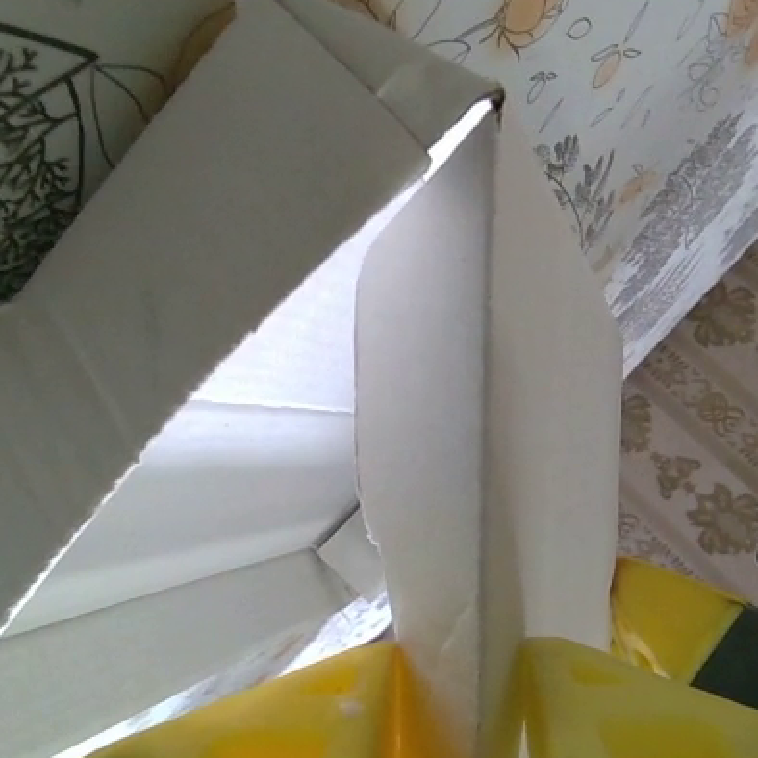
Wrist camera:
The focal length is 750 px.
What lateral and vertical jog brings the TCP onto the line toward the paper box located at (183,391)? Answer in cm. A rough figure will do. left by 3cm and up by 4cm
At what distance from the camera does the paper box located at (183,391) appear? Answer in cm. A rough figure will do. roughly 8cm
